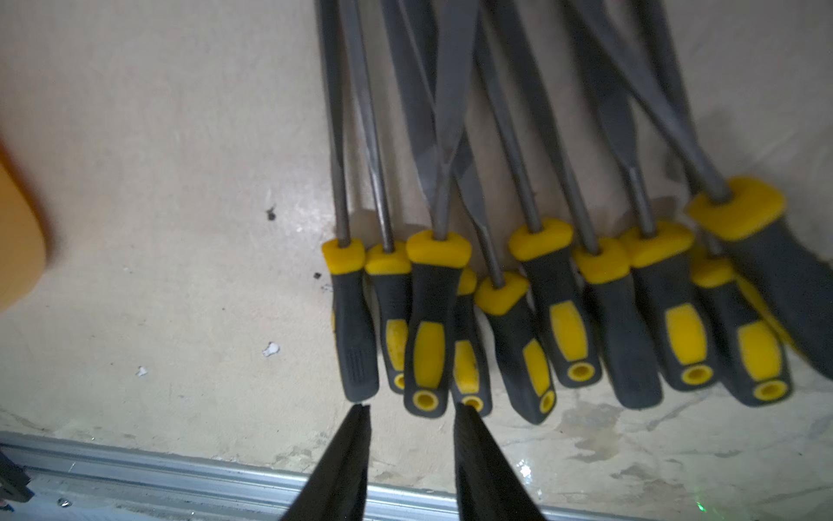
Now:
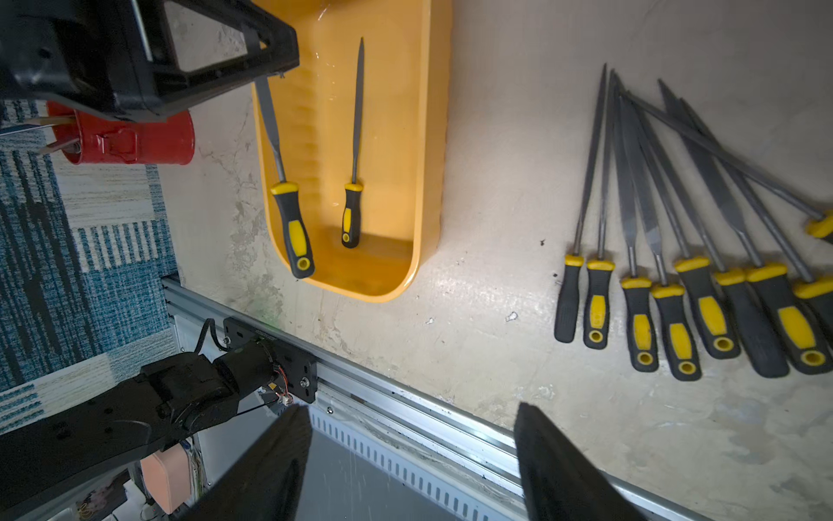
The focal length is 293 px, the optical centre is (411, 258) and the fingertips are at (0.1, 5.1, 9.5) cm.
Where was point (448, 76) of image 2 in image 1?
out of view
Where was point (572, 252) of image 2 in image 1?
[337, 241]
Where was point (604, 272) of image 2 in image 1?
[398, 278]
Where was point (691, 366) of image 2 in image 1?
[550, 398]
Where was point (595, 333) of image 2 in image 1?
[404, 380]
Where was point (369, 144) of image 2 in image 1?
out of view
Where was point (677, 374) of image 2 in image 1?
[528, 413]
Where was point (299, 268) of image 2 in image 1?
out of view
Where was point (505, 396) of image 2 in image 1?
[306, 444]
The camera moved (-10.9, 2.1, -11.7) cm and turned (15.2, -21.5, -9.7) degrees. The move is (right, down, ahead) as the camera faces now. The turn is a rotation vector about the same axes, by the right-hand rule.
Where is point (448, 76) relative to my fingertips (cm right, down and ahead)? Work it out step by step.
In image 1: out of view, so can't triangulate
Depth by eye ≈ 22.3 cm
Right of the camera ≈ 2.8 cm
Down from the camera ≈ -12.9 cm
From the fingertips = (right, down, depth) − fingertips = (2.8, -12.9, 22.3) − (0.1, 5.1, 9.5) = (2.7, -18.0, 12.8) cm
Would closing now pinch that exact spot? no
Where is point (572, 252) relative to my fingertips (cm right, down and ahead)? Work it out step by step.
In image 1: (337, 241)
Lens distortion: small
Corrected for the turn = (337, 241) rotated by (-15.2, 21.5, 9.7) degrees = (446, 317)
Parallax in x = 446 − 572 = -126 px
Pixels from centre = 446 − 411 = 35 px
Depth = (focal length × move right − pixels from centre × move ahead) ÷ parallax = (293 × (-10.9) − 35 × (-11.7)) ÷ (-126) = (-3193.7 − (-409.5)) ÷ (-126) = -2784.2 ÷ (-126) = 22.1 cm
Right of the camera = (x − centre x) × depth ÷ focal length = (572 − 411) × 22.1 ÷ 293 = 12.1 cm
Down from the camera = (y − centre y) × depth ÷ focal length = (252 − 258) × 22.1 ÷ 293 = -0.5 cm
From the fingertips = (right, down, depth) − fingertips = (12.1, -0.5, 22.1) − (0.1, 5.1, 9.5) = (12.0, -5.6, 12.6) cm
Would closing now pinch that exact spot? no
